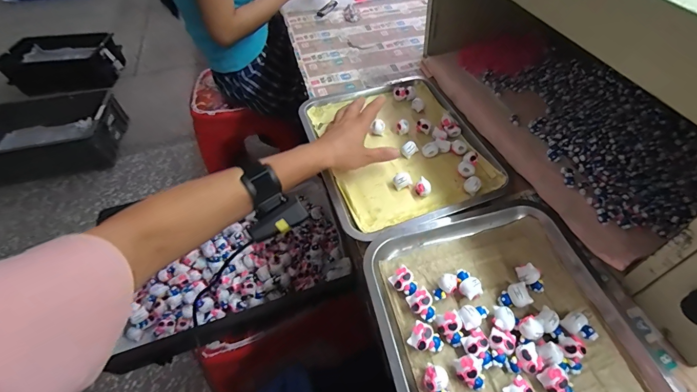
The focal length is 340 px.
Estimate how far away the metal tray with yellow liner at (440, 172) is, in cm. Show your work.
Endpoints: (339, 222), (504, 166)
Actual size ≈ 28.4 cm
Size in pixels = √((504 - 339)² + (222 - 166)²) = 174 px
Depth = focal length · actual size / size in pixels = 340 · 28.4 / 174 = 55.5 cm
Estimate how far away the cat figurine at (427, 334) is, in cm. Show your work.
Endpoints: (411, 331), (443, 346)
Actual size ≈ 3.6 cm
Size in pixels = √((443 - 411)² + (346 - 331)²) = 35 px
Depth = focal length · actual size / size in pixels = 340 · 3.6 / 35 = 35.0 cm
